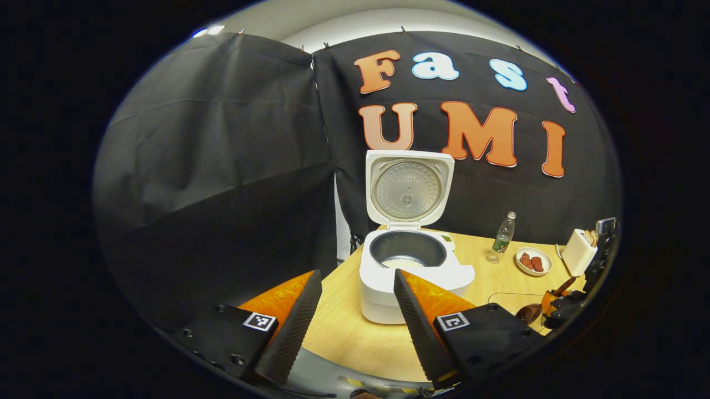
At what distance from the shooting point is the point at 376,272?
1.044 ft

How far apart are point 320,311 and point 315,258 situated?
76.2 cm

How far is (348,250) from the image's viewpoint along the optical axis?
4.717 ft

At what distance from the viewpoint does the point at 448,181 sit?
0.447m

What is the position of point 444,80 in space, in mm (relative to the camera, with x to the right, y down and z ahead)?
(413, -653, 551)

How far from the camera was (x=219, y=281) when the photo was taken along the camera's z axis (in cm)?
49.0

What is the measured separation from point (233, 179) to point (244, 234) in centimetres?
25.0

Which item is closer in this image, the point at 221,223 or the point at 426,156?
the point at 426,156

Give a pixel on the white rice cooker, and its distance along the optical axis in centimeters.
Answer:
(381, 285), 28.4 centimeters

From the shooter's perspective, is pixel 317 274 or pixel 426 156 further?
pixel 426 156

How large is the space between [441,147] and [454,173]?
0.148 m

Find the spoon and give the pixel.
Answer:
(528,313)

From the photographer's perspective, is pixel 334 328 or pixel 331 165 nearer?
pixel 334 328

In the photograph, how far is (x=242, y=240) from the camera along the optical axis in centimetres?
59.6

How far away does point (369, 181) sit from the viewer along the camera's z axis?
493mm

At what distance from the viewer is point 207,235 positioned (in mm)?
445

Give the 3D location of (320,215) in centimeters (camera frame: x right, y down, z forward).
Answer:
(-21.7, 8.6, 108.8)

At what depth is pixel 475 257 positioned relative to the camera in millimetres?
549

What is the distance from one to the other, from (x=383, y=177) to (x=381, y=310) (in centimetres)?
38.3
